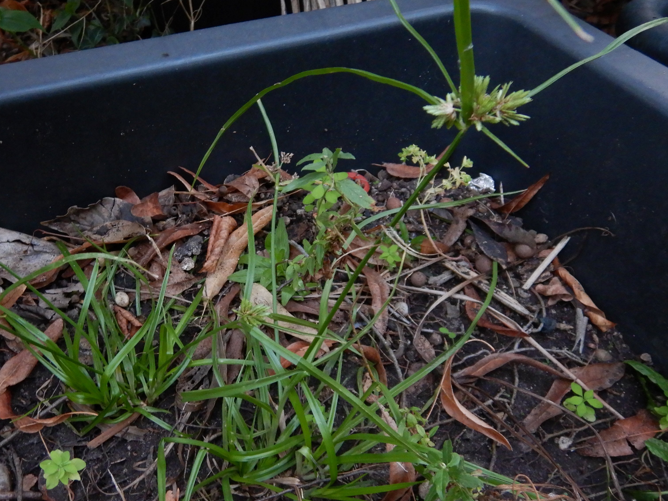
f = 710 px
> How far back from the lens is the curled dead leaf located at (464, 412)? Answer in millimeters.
509
